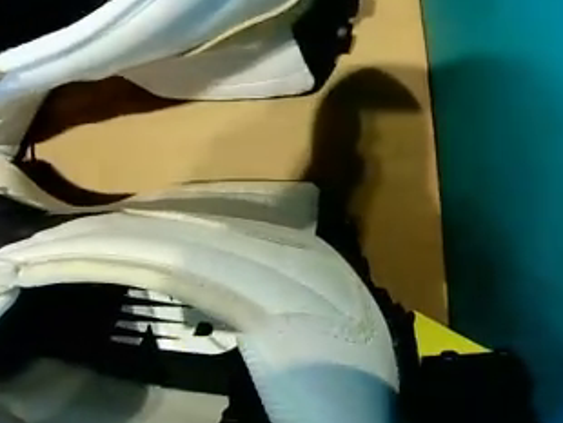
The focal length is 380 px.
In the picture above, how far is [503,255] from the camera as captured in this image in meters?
0.10

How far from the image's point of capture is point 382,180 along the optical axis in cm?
15.8

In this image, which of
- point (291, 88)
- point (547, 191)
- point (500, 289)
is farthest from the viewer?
point (291, 88)

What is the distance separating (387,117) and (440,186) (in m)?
0.04

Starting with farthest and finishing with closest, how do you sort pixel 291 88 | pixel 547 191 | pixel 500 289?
1. pixel 291 88
2. pixel 500 289
3. pixel 547 191

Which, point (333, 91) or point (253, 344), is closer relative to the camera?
point (253, 344)

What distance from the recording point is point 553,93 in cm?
6.2

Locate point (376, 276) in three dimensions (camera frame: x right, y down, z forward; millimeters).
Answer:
(41, 29, 163)

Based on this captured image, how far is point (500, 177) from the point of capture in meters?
0.10

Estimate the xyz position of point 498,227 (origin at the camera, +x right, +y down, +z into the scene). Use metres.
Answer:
(0.064, 0.006, 0.101)

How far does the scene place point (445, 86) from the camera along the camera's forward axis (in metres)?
0.13

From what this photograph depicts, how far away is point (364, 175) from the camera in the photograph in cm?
15.8

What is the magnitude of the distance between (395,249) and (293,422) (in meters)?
0.11

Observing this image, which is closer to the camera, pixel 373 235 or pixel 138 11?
pixel 138 11

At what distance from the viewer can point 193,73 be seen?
0.14m

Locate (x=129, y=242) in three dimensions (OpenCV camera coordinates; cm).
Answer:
(-3.5, 0.7, 8.2)

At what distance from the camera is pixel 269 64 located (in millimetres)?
134

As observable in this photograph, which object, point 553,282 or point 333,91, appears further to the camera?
point 333,91

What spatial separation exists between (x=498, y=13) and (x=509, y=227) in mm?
61

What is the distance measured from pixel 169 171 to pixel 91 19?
0.10m

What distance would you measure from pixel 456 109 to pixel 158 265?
0.360ft

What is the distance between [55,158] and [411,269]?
0.19 meters

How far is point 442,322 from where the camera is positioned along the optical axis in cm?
16.2
